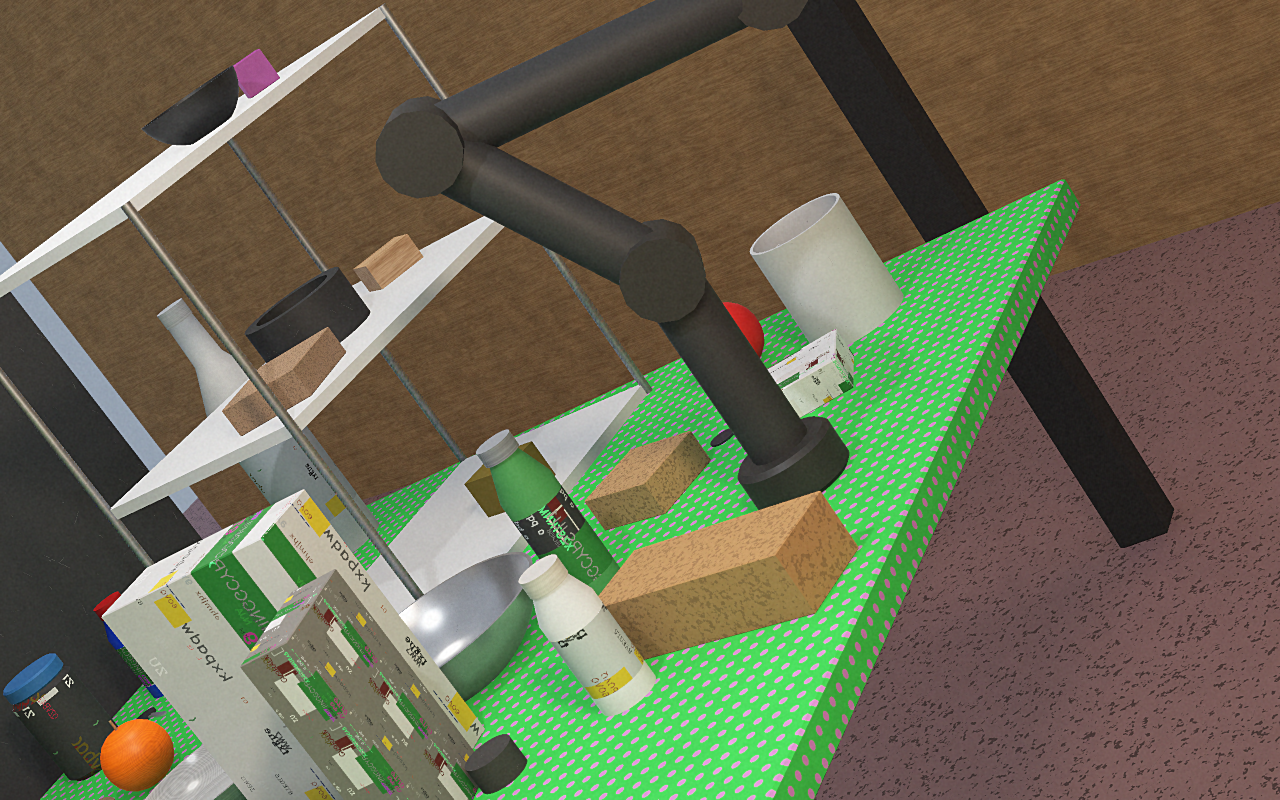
Quick one: depth of the box at (648, 481)?
[a] 1.69 metres
[b] 0.36 metres
[c] 1.01 metres
[d] 0.60 metres

a

Say the depth of the cylinder at (496, 764).
[a] 2.83 metres
[b] 1.41 metres

b

farther from camera: the surface at (540, 725) than the surface at (754, 98)?
[a] Yes
[b] No

b

what is distance between the surface at (540, 725) and the surface at (536, 98)
[a] 0.73 metres
[b] 0.25 metres
[c] 0.43 metres

c

Checking: how far is the surface at (583, 509) from my camera right now?
[a] 0.63 metres
[b] 1.08 metres
[c] 1.83 metres

c

Along the viewing direction, how far away is the surface at (536, 98)?
[a] 1.49 metres
[b] 0.74 metres
[c] 0.37 metres
[d] 2.98 metres

a

Based on this photo, what's the distance between the cylinder at (496, 764) and the box at (648, 481)?
[a] 0.75 metres
[b] 0.51 metres
[c] 0.34 metres

c

What is the depth value of the surface at (417, 619)?
[a] 1.71 metres
[b] 0.78 metres

a

